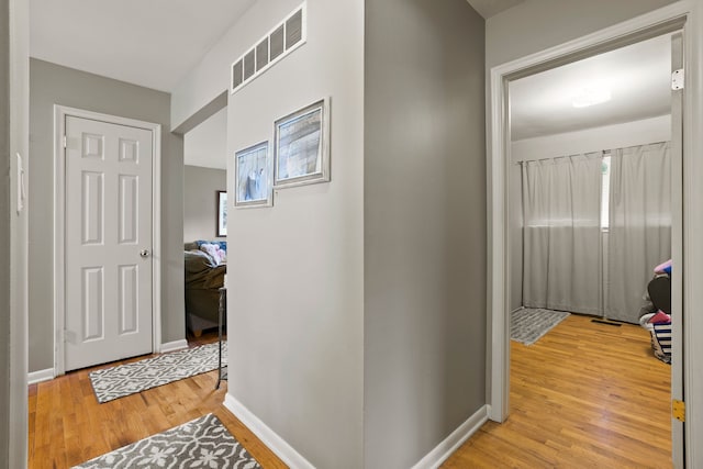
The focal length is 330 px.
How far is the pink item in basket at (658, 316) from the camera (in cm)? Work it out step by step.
Opposite edges: (648, 319), (670, 318)
Real span ≈ 21.2 cm
Span in pixels = √((670 − 648)² + (319 − 318)²) = 22 px
Distance from the camera = focal length × real span / span in pixels = 330 × 21.2 / 22 = 318.0 cm
